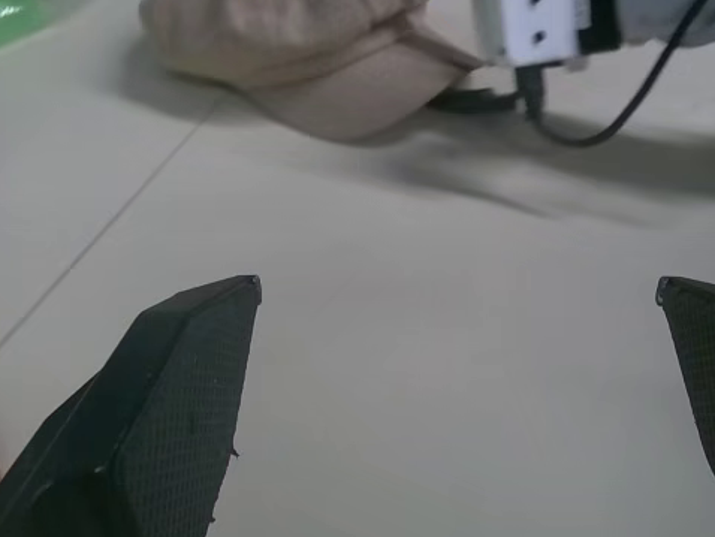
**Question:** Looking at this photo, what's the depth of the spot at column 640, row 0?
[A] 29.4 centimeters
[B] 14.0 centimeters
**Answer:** A

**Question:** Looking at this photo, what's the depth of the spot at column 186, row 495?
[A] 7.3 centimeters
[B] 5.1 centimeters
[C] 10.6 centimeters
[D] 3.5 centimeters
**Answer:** A

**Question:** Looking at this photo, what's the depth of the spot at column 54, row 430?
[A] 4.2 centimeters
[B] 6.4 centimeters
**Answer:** B

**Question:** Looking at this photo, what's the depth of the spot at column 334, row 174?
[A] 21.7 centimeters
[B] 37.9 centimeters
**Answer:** B

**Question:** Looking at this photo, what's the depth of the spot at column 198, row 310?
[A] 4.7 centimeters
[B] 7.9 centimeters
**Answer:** B

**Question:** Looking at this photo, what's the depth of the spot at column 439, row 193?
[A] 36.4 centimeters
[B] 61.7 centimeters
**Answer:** A

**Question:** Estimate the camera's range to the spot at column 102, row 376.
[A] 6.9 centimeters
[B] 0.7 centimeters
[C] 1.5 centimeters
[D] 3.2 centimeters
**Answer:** A

